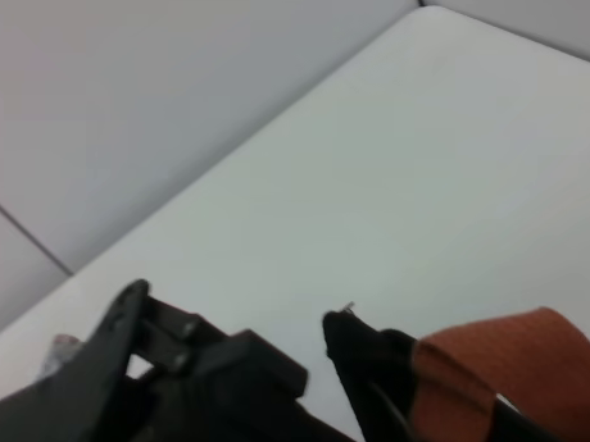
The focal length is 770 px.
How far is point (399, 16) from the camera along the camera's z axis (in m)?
0.752

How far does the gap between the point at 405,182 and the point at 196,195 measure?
201mm

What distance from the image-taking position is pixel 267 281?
0.578 metres

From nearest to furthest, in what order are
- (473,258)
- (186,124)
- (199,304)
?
(473,258), (199,304), (186,124)

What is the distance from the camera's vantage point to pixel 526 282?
473 mm

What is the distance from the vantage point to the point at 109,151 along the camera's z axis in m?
0.662

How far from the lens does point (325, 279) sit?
551mm

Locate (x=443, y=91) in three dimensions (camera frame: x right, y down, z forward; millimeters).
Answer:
(121, -106, 633)

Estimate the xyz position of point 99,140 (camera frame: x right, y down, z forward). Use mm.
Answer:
(-159, -66, 652)

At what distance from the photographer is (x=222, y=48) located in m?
0.670

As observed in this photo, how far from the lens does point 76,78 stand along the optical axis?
0.616 metres

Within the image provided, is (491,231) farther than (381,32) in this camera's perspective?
No

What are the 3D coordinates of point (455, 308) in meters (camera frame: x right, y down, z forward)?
(0.102, 0.055, 0.484)

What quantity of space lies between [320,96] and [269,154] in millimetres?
75

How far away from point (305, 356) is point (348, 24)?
351mm

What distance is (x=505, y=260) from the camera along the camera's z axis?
490mm

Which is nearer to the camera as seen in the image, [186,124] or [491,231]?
[491,231]

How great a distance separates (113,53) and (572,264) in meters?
0.381

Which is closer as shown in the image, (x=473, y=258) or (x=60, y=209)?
(x=473, y=258)

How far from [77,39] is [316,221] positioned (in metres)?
0.225

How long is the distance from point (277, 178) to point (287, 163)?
0.060ft

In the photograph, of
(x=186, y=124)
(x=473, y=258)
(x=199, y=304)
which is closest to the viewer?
(x=473, y=258)

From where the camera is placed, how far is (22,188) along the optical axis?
637 mm
